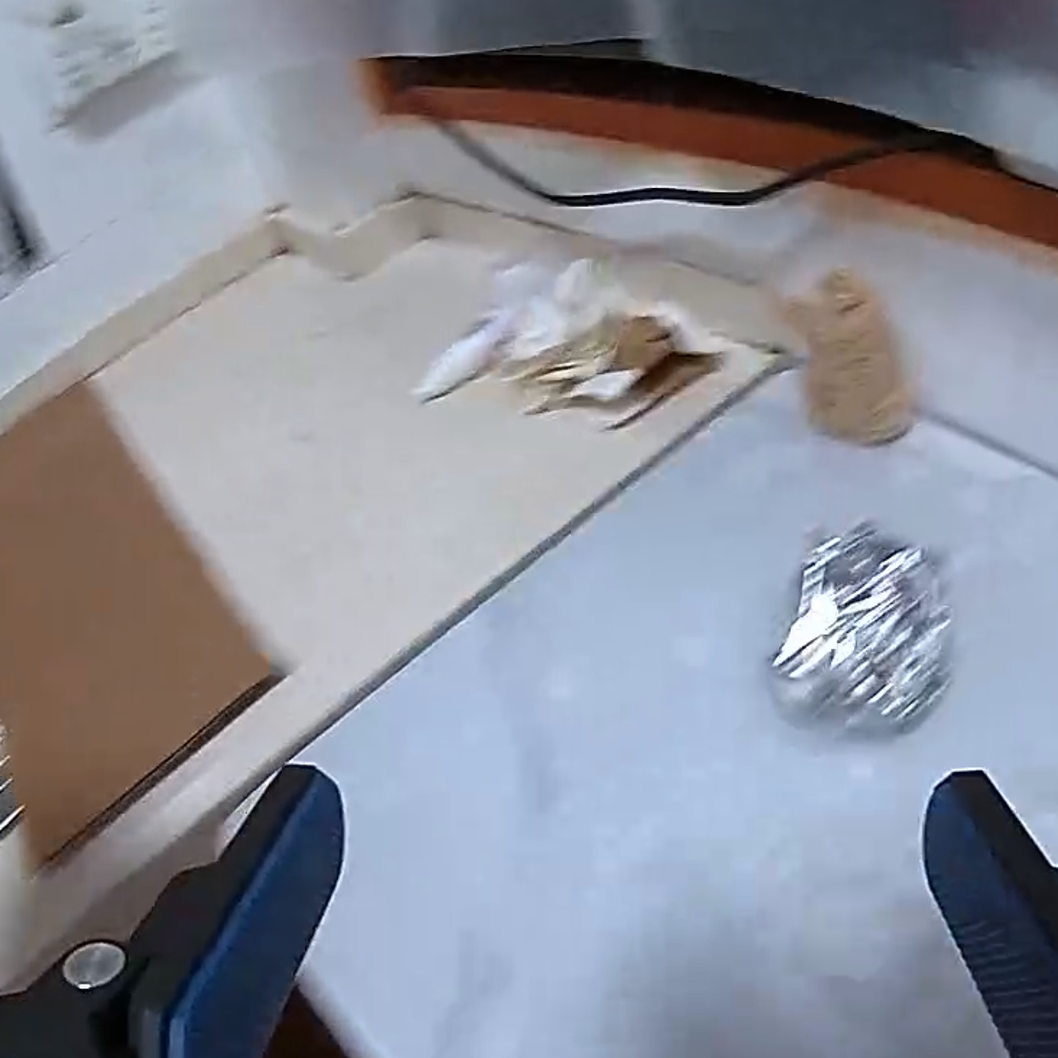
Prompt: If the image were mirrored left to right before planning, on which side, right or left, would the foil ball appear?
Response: left

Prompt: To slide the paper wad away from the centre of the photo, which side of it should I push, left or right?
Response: left

